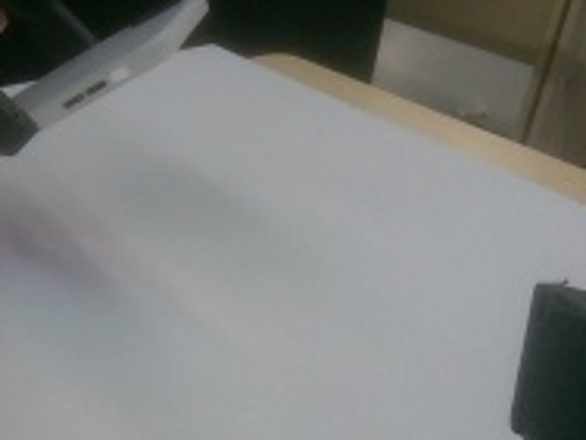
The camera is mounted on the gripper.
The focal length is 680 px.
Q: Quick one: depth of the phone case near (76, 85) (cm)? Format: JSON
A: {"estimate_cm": 27.7}
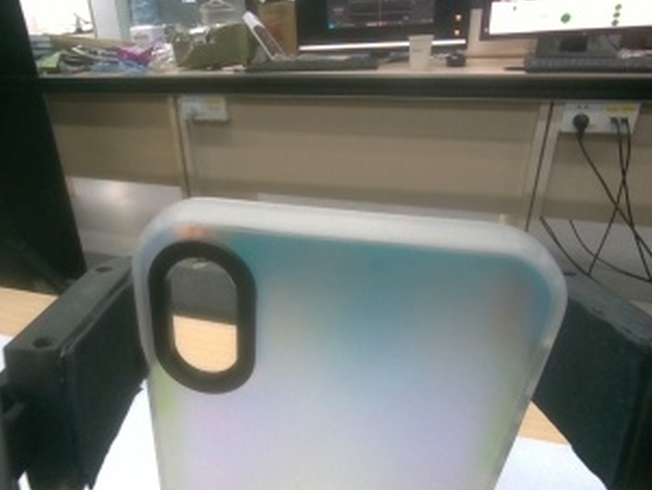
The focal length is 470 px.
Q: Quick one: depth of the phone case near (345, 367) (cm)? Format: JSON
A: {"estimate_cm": 8.2}
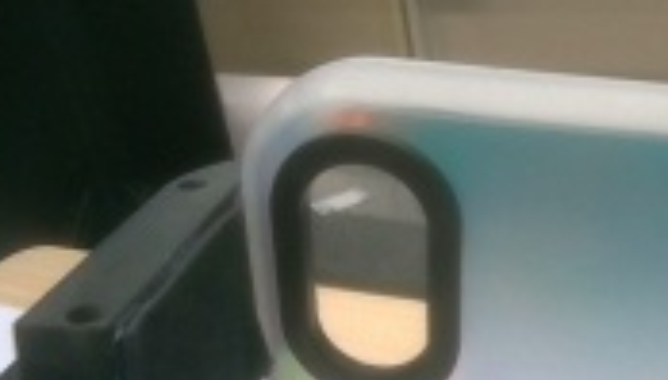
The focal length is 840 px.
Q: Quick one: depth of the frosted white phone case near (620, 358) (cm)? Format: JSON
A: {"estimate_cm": 7.9}
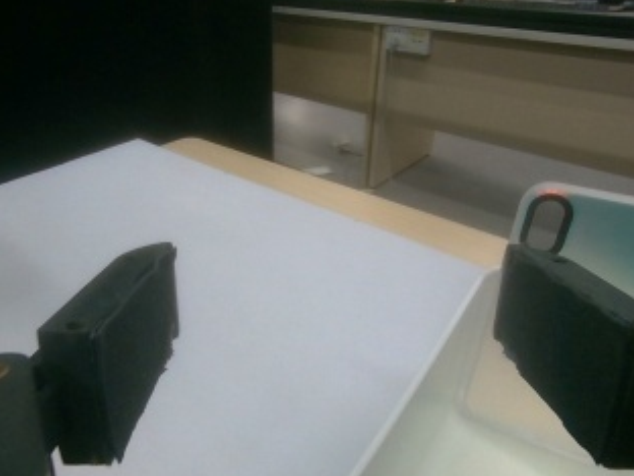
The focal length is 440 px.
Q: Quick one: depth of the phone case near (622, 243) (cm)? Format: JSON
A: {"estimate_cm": 20.6}
